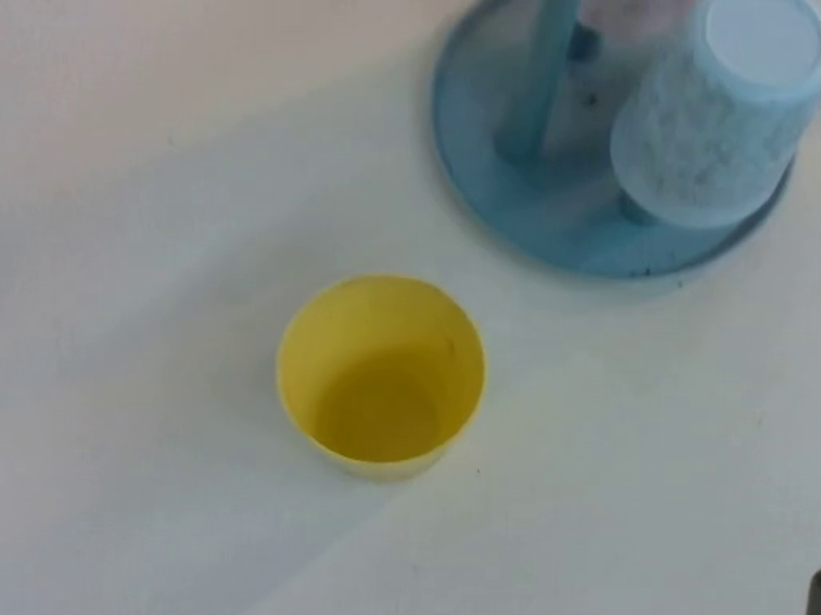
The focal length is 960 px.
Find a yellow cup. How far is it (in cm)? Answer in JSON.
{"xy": [380, 376], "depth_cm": 44.5}
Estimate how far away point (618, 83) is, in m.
0.51
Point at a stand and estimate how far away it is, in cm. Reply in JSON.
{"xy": [481, 144], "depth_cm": 49.7}
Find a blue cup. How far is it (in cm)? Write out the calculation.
Pixel: (719, 112)
Edge pixels: (660, 57), (793, 156)
Size in pixels = sqrt((793 - 660)^2 + (156 - 57)^2) = 166 px
Real size ≈ 6.7 cm
Depth = focal length * real size / size in pixels = 960 * 6.7 / 166 = 38.7 cm
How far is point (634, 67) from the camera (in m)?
0.52
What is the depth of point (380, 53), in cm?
51.4
